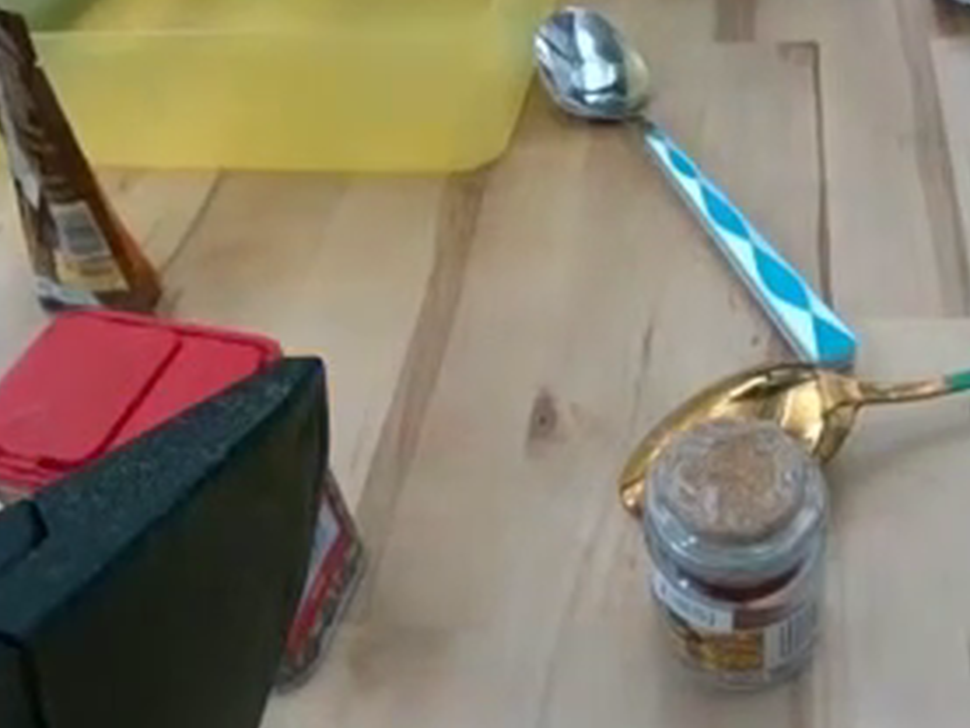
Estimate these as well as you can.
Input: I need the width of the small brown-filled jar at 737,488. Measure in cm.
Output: The real-world width of the small brown-filled jar at 737,488 is close to 3.6cm.
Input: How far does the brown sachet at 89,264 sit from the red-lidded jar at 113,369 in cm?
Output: The distance from the red-lidded jar at 113,369 to the brown sachet at 89,264 is 12.0cm.
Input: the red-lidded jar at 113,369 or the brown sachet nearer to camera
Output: Between the red-lidded jar at 113,369 and the brown sachet, the one that comes first in depth is the red-lidded jar.
